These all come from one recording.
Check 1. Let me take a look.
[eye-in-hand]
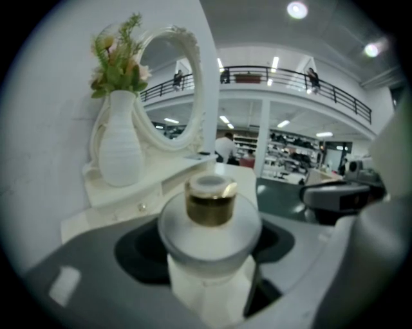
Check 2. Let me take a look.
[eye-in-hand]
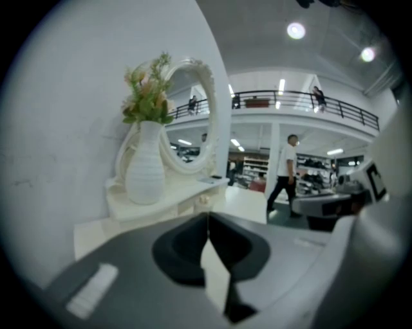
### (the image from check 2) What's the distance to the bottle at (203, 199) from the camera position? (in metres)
About 0.31m

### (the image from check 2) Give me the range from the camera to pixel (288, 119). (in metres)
About 2.14m

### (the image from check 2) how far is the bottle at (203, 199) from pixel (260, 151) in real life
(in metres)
About 4.84m

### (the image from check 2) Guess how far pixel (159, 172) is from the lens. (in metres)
About 0.23m

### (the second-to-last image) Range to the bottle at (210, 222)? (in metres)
About 0.06m

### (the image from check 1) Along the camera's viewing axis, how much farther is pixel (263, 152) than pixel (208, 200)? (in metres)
About 2.49m

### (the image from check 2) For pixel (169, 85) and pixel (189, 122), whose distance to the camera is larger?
Pixel (189, 122)

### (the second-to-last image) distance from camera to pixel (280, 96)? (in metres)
About 1.98m

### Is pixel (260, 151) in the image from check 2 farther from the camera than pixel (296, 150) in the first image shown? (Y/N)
Y

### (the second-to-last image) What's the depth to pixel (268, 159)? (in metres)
About 2.70m

